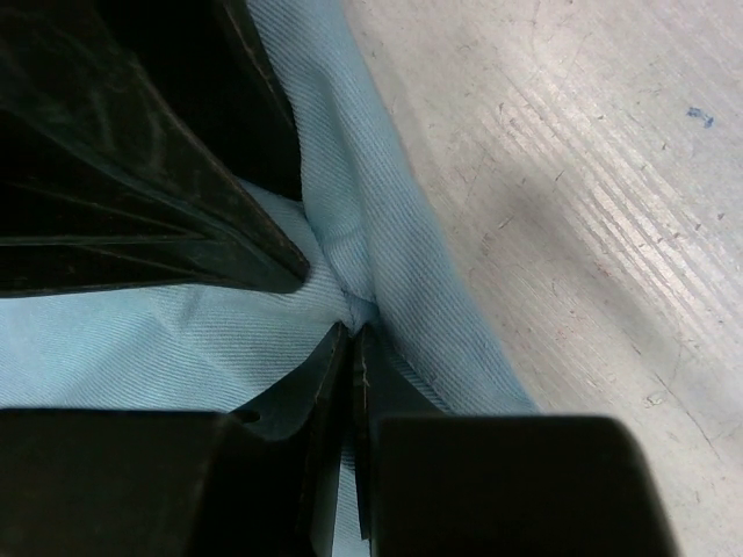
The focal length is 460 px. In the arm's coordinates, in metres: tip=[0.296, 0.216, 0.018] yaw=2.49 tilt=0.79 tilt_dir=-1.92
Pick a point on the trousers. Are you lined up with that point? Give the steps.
Trousers: pixel (151, 337)
Spot straight below the gripper: (354, 334)
Offset right in the picture ≈ -0.081 m
Offset up in the picture ≈ -0.006 m
Picture right, in the arm's axes = (cos(yaw), sin(yaw)) = (cos(2.49), sin(2.49)) = (-0.795, 0.606)
Picture up, in the arm's axes = (-sin(yaw), cos(yaw)) = (-0.606, -0.795)
Move = offset right × picture right + offset up × picture up = -0.081 × (-0.795, 0.606) + (-0.006) × (-0.606, -0.795) = (0.068, -0.044) m
Target = tip + move = (0.296, 0.216) + (0.068, -0.044) = (0.364, 0.172) m
Distance to move = √(0.068² + (-0.044)²) = 0.081 m
Lined up (within 0.02 m)? 0.081 ≥ 0.02, so no
